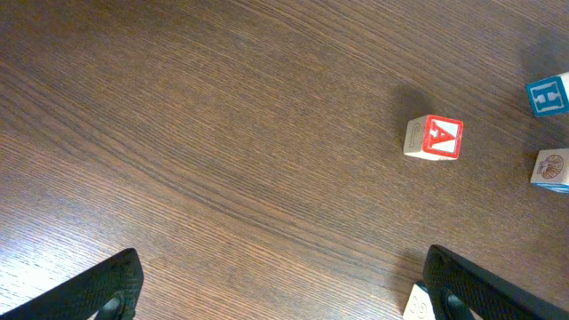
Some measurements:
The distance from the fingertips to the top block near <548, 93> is 11in.
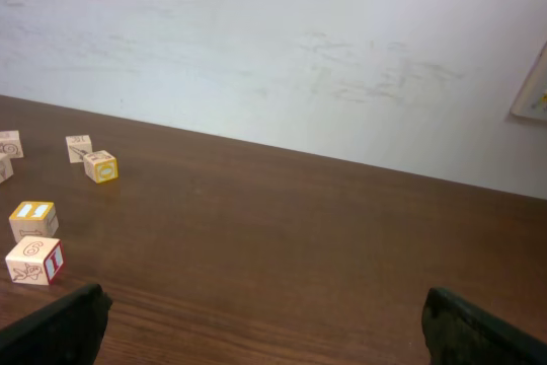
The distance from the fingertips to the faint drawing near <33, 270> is 11in.
